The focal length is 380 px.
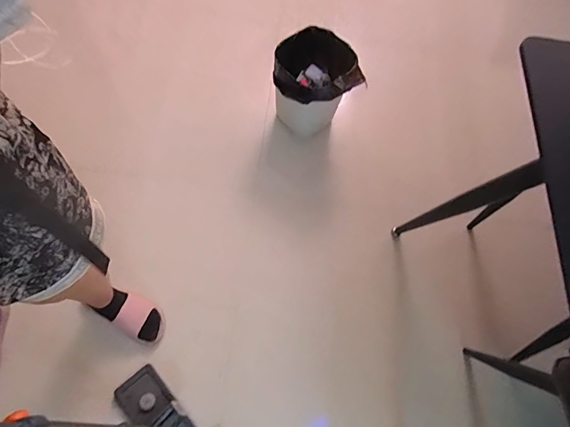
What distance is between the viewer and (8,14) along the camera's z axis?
20.6 cm

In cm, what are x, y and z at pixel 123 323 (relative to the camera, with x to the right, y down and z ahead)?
(-47.1, 32.3, 112.0)

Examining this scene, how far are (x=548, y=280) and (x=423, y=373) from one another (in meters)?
0.484

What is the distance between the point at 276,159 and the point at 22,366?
1.111m

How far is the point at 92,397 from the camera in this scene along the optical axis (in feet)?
3.471

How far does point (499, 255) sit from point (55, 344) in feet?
4.682

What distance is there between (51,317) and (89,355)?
15.4cm

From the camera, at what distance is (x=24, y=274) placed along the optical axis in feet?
1.660

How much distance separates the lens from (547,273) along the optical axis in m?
1.192

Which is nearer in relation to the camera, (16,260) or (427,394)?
(16,260)

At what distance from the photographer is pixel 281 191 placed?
1.601m

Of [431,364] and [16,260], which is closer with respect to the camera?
[16,260]

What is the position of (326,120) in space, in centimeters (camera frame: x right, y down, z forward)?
(16.3, -36.7, 151.6)

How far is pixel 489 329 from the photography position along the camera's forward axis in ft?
3.931

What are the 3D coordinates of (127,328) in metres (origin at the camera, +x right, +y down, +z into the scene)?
(-0.460, 0.336, 1.120)

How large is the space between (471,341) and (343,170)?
738 millimetres

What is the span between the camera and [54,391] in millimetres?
1057

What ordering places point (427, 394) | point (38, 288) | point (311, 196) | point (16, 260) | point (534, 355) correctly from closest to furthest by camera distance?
point (16, 260)
point (38, 288)
point (534, 355)
point (427, 394)
point (311, 196)

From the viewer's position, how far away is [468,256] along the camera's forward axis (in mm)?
1429

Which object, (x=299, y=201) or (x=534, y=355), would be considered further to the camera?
(x=299, y=201)

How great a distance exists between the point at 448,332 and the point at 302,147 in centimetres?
85.9

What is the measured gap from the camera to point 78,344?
1.088 m

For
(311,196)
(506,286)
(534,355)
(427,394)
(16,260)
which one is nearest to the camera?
(16,260)
